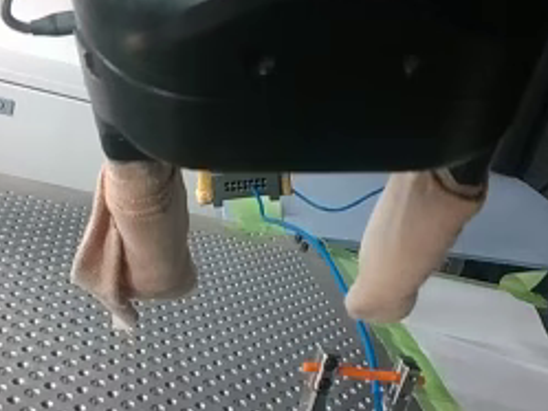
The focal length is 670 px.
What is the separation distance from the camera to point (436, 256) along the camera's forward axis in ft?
0.456

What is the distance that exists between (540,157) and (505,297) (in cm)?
52.3

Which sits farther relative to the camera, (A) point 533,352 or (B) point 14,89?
(B) point 14,89

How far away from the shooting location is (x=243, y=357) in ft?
1.749

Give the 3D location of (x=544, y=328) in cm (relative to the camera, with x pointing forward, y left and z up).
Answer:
(90.1, -35.8, -16.4)

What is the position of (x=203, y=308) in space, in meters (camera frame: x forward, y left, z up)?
(0.598, 0.064, -0.093)

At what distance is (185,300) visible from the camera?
603 mm

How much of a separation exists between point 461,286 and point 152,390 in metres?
0.562

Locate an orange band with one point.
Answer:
(351, 372)

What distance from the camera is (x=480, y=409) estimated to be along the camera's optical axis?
0.576 meters

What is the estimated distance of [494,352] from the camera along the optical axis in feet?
2.365

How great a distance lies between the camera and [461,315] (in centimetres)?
79.8

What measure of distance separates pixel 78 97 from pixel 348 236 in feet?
1.987

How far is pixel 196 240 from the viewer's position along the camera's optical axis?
0.766 metres

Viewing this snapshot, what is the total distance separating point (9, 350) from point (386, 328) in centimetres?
37.4

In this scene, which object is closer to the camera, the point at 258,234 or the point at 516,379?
the point at 516,379

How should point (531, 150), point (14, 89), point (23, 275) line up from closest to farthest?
point (23, 275)
point (14, 89)
point (531, 150)

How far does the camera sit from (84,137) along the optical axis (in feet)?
4.067
